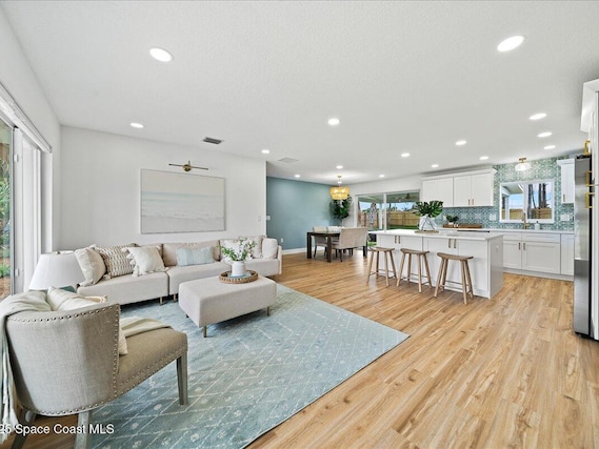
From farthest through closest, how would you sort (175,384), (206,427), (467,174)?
(467,174)
(175,384)
(206,427)

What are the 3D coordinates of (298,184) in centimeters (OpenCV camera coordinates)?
(-1, -138, 824)

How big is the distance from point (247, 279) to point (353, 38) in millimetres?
2557

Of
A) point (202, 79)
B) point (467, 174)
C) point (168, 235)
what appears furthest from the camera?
point (467, 174)

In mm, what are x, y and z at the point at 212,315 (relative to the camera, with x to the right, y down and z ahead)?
(-891, 942, 2487)

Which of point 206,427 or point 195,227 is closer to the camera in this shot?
point 206,427

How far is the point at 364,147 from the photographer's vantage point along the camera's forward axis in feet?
14.6

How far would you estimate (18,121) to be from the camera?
2.09 metres

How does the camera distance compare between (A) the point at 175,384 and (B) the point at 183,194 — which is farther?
(B) the point at 183,194

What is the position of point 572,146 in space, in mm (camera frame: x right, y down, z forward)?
(4917, -1402, 4099)

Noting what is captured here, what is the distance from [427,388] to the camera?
168 centimetres

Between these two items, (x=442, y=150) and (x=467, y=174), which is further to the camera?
(x=467, y=174)

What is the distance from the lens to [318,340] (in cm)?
237

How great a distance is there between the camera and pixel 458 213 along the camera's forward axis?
6315 millimetres

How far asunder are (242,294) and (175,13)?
2.42 meters

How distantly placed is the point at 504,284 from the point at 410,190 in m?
3.90

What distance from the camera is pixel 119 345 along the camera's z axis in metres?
1.34

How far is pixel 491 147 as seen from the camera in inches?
166

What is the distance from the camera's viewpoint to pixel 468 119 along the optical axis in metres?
3.06

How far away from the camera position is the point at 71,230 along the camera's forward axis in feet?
12.0

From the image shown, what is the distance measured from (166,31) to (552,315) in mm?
4858

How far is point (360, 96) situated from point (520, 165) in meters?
4.64

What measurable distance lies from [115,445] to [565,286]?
621 cm
